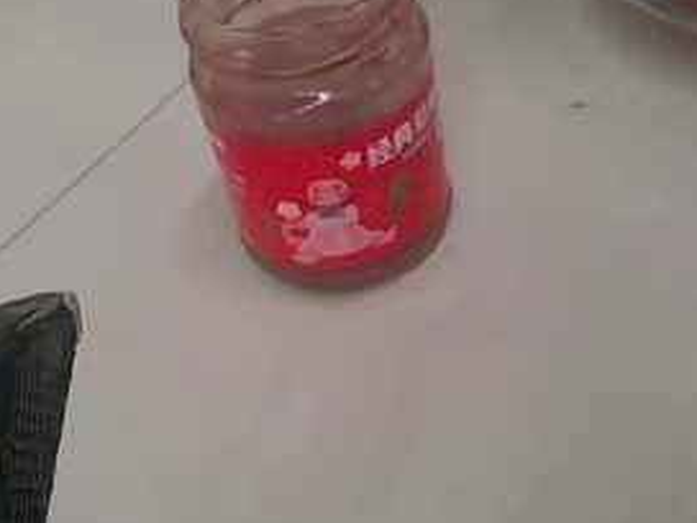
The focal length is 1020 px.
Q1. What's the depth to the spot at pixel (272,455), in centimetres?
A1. 23.8 centimetres.

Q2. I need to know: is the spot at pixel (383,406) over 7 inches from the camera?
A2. Yes.

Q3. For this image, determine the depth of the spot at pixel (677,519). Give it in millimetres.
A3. 210 millimetres.

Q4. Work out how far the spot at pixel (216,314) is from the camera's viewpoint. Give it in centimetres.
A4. 27.2 centimetres.

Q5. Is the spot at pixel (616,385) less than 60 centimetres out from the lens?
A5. Yes.

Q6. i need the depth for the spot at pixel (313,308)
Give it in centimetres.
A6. 26.8 centimetres.

